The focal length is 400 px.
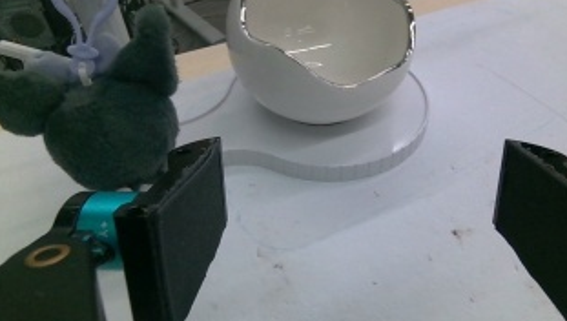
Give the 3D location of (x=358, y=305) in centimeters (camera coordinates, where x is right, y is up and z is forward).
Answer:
(4.1, -7.9, 21.5)

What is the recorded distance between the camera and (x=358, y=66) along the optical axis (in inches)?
12.49

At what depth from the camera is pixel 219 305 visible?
21.9 cm

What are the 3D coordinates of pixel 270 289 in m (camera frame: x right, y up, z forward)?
(-0.006, -0.071, 0.224)

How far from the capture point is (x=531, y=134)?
30.6 centimetres

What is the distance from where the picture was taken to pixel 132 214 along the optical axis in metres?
0.070

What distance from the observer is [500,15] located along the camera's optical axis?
0.458 m

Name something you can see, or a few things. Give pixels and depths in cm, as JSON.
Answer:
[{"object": "fuzzy grey plush toy", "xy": [108, 121], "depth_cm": 19.0}]

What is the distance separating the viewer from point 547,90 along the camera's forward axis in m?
0.349

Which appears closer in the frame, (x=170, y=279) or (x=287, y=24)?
(x=170, y=279)

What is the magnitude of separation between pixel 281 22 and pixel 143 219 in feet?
0.903

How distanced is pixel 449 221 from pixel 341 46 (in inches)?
6.49

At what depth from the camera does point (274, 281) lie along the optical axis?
22.7 cm

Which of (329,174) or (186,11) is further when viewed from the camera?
(186,11)

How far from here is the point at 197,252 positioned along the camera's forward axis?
0.284 ft

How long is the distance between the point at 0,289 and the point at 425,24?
469 mm

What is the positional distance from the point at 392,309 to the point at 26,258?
188mm

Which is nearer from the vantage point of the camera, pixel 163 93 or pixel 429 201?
pixel 163 93
